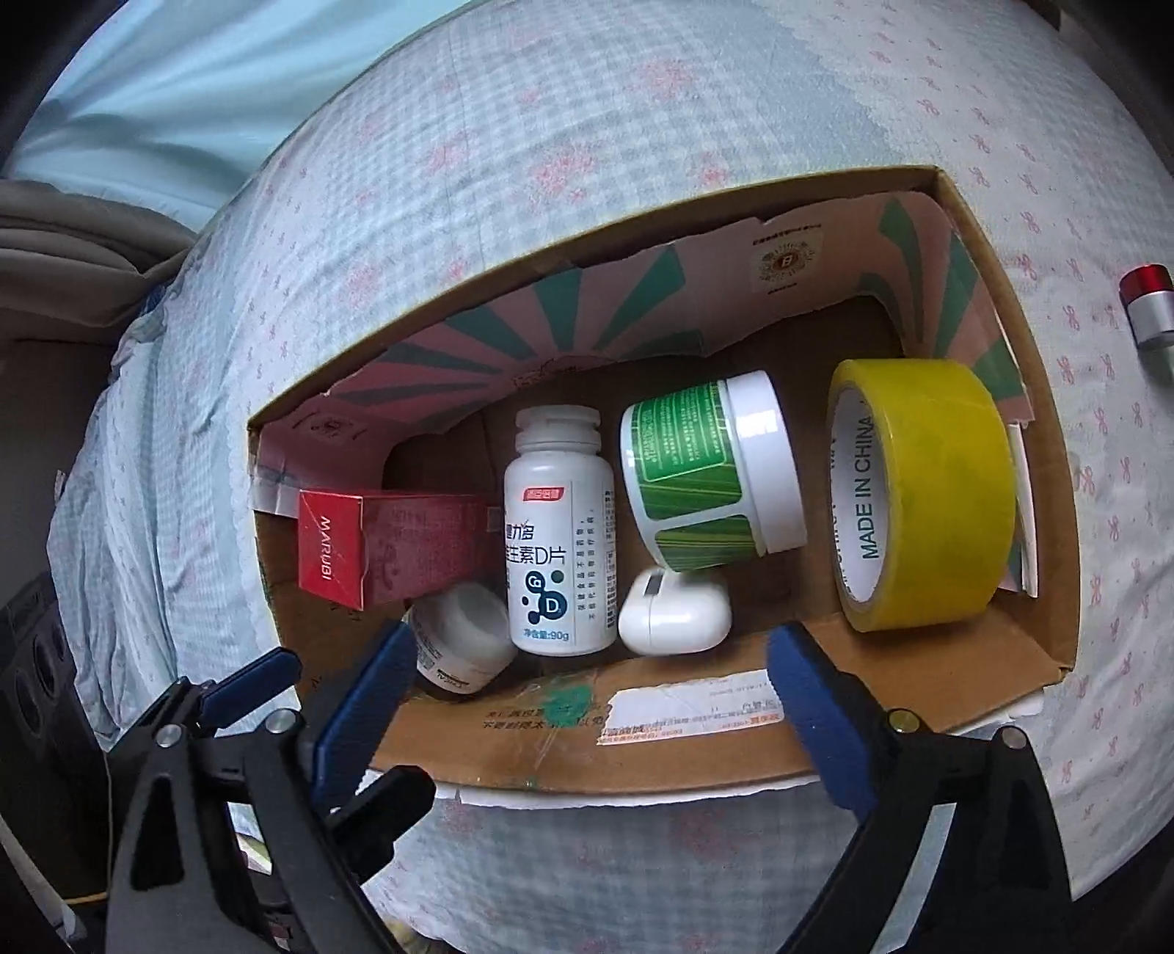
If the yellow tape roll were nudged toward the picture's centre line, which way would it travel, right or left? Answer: left
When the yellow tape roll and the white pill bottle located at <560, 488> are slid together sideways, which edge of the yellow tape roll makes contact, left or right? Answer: left
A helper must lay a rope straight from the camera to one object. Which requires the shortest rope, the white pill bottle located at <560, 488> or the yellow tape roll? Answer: the yellow tape roll
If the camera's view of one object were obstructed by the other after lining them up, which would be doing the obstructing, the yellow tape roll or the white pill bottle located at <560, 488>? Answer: the yellow tape roll
